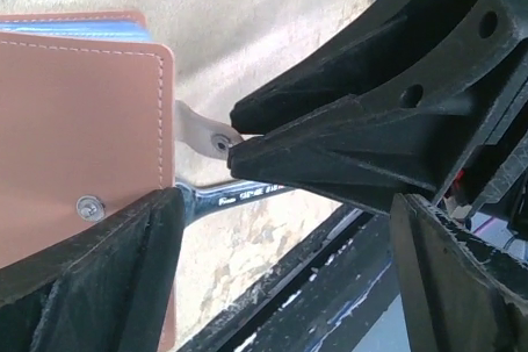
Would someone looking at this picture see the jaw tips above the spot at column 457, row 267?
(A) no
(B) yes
B
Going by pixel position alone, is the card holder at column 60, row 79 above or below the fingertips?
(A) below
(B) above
B
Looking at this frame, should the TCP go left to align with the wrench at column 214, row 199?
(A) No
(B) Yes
B
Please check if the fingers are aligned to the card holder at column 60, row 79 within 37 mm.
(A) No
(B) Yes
A
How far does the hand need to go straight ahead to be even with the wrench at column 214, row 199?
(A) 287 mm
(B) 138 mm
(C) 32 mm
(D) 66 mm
D
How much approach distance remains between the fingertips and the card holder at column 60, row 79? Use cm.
2.8 cm
